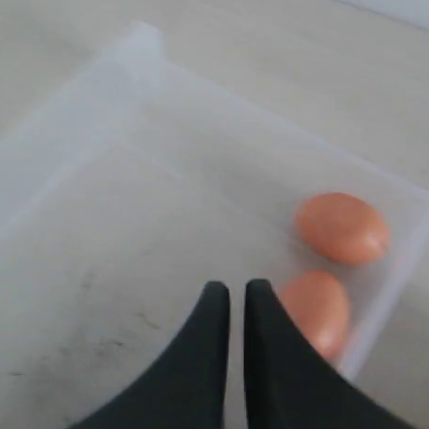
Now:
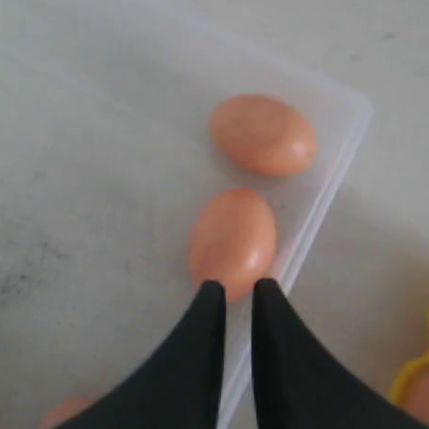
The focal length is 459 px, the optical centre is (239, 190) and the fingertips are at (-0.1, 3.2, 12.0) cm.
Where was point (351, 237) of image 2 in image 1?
[419, 327]
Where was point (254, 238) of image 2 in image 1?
[328, 311]
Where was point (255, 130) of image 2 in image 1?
[334, 222]
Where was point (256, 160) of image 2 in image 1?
[334, 248]
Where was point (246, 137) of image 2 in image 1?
[326, 228]
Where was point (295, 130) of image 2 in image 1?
[370, 223]
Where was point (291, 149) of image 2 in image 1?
[366, 240]
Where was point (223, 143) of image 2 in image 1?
[305, 233]
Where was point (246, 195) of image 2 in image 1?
[323, 275]
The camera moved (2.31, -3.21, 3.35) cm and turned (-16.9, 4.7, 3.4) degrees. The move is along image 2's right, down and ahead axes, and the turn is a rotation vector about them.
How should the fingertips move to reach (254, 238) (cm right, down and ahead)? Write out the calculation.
In image 1: (328, 311)
Lens distortion: small
With the camera's turn undone = (328, 311) rotated by (16.9, -4.7, -3.4) degrees = (290, 168)
Parallax in y = 168 - 238 = -70 px
Pixels from centre = 168 - 190 = -22 px
Depth = (focal length * move down - pixels from centre * move ahead) / parallax = (459 * (-3.21) - (-22) * 3.35) / (-70) = (-1473.39 - (-73.7)) / (-70) = -1399.69 / (-70) = 20.0 cm
Right of the camera = (x - centre x) * depth / focal length = (254 - 239) * 20.0 / 459 = 0.7 cm
Down from the camera = (y - centre y) * depth / focal length = (238 - 190) * 20.0 / 459 = 2.1 cm
Offset = (right, down, depth) - fingertips = (0.7, 2.1, 20.0) - (-0.1, 3.2, 12.0) = (0.8, -1.1, 8.0) cm
Between the fingers? no
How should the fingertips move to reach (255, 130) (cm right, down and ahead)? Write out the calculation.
In image 1: (334, 222)
Lens distortion: small
With the camera's turn undone = (334, 222) rotated by (16.9, -4.7, -3.4) degrees = (295, 81)
Parallax in y = 81 - 130 = -49 px
Pixels from centre = 81 - 190 = -109 px
Depth = (focal length * move down - pixels from centre * move ahead) / parallax = (459 * (-3.21) - (-109) * 3.35) / (-49) = (-1473.39 - (-365.15)) / (-49) = -1108.24 / (-49) = 22.6 cm
Right of the camera = (x - centre x) * depth / focal length = (255 - 239) * 22.6 / 459 = 0.8 cm
Down from the camera = (y - centre y) * depth / focal length = (130 - 190) * 22.6 / 459 = -3.0 cm
Offset = (right, down, depth) - fingertips = (0.8, -3.0, 22.6) - (-0.1, 3.2, 12.0) = (0.9, -6.2, 10.6) cm
Between the fingers? no
